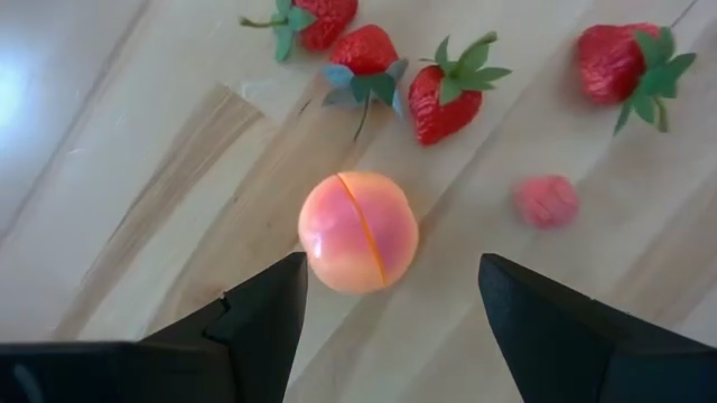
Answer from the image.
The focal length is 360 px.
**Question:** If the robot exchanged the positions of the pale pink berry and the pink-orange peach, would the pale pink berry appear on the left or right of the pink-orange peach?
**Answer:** Left.

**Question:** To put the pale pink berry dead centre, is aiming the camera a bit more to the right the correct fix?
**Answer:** Yes.

